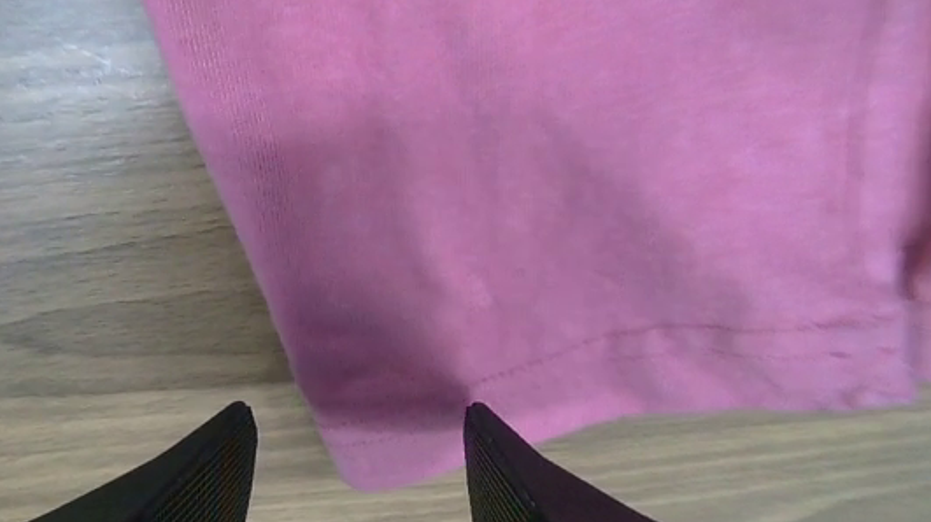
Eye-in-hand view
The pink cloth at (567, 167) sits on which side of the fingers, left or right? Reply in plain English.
Right, as far as I can tell.
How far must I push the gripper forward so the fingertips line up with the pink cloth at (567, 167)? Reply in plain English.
2.0 centimeters in the pointing direction.
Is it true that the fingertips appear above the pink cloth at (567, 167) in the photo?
No.
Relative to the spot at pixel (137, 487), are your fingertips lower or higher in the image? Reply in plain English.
The fingertips are higher in the image.
